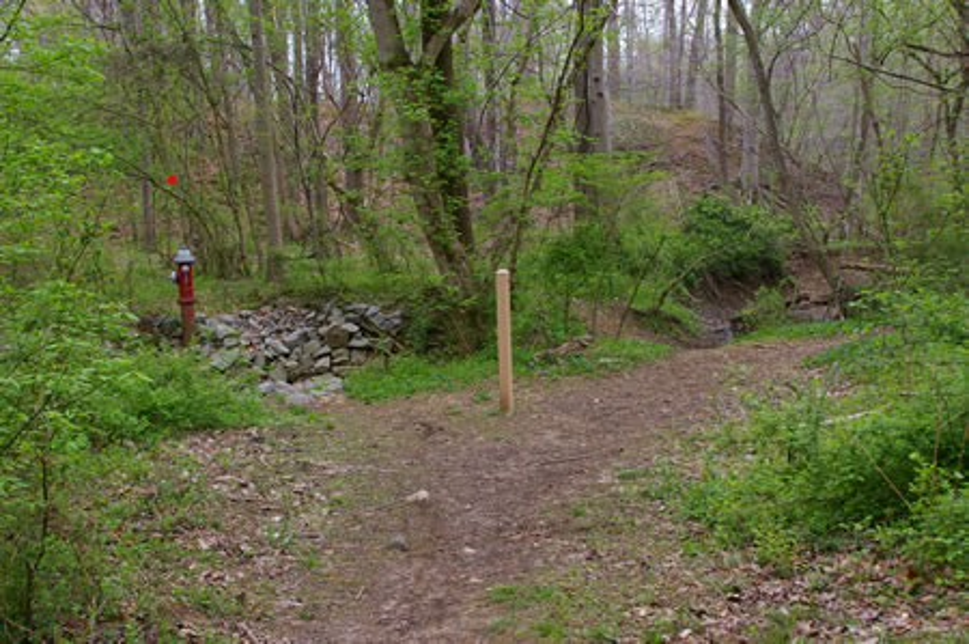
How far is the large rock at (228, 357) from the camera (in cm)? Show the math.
Edge pixels: (213, 366), (239, 349)
Actual size ≈ 39.8 cm
Apparent size = √((239 - 213)² + (366 - 349)²) = 31 px
Focal length ≈ 750 px
Depth = focal length · actual size / apparent size = 750 · 39.8 / 31 = 962.9 cm
